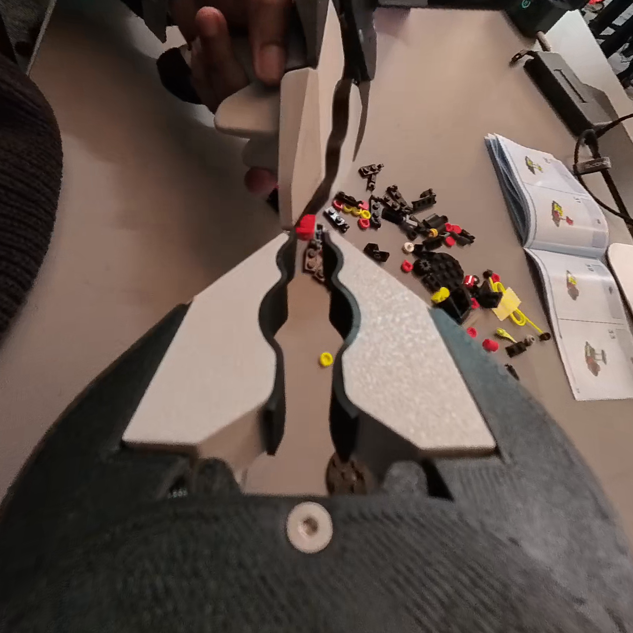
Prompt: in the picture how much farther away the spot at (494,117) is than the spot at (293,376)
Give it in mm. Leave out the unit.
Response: 177

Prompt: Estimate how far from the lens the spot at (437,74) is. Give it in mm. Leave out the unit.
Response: 391

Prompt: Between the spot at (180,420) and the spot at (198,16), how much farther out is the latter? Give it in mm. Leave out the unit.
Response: 98

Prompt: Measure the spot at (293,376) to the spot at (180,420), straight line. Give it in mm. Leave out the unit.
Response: 156

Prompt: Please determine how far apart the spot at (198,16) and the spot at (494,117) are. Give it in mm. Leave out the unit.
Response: 358

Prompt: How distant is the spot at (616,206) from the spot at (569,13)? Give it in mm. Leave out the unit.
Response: 454

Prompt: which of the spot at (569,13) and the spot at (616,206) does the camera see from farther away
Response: spot at (569,13)

